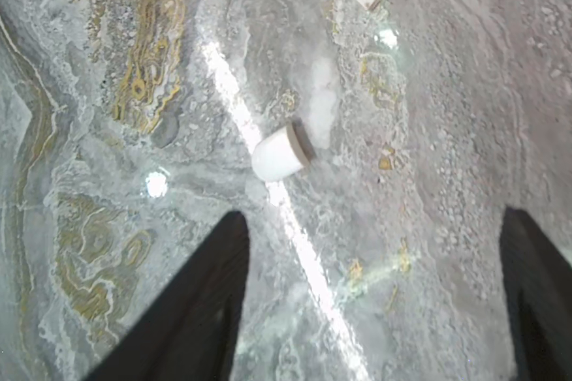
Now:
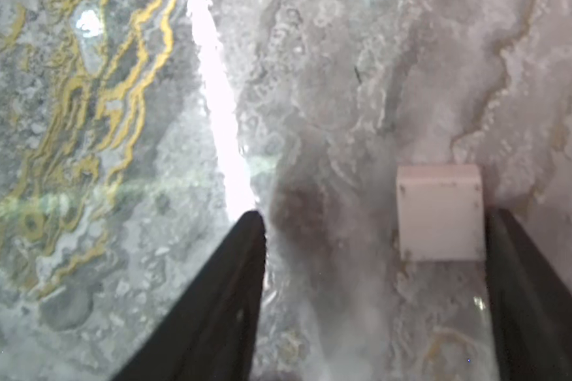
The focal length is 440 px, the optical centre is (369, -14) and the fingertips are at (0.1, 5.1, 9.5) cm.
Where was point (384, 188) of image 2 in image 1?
out of view
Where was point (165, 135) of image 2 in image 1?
[197, 9]
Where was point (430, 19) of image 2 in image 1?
out of view
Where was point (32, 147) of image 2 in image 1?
[131, 45]
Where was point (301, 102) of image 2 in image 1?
out of view
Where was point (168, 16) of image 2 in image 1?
out of view
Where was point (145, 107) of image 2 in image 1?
out of view
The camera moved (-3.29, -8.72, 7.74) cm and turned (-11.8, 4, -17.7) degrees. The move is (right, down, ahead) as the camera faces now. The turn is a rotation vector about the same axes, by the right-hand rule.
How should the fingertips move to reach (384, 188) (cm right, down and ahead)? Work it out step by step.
Match in image 1: out of view, so can't triangulate
Depth by eye ≈ 9.9 cm
Right of the camera ≈ 0.3 cm
Down from the camera ≈ 4.3 cm
From the fingertips = (right, down, depth) - fingertips = (0.3, 4.3, 9.9) - (0.1, 5.1, 9.5) = (0.2, -0.8, 0.4) cm
Would closing now pinch that exact spot? maybe
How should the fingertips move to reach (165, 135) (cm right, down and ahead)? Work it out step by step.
Match in image 1: (197, 9)
Lens distortion: small
Corrected for the turn = (197, 9) rotated by (11.8, -4, 17.7) degrees = (172, -143)
Disparity in y = -143 - 135 = -278 px
Pixels from centre = -143 - (-14) = -129 px
Depth = (focal length × move down - pixels from centre × move ahead) / disparity = (440 × (-8.72) - (-129) × 7.74) / (-278) = (-3836.8 - (-998.46)) / (-278) = -2838.34 / (-278) = 10.2 cm
Right of the camera ≈ -4.8 cm
Down from the camera ≈ 3.2 cm
From the fingertips = (right, down, depth) - fingertips = (-4.8, 3.2, 10.2) - (0.1, 5.1, 9.5) = (-4.9, -1.9, 0.7) cm
Would closing now pinch that exact spot? maybe
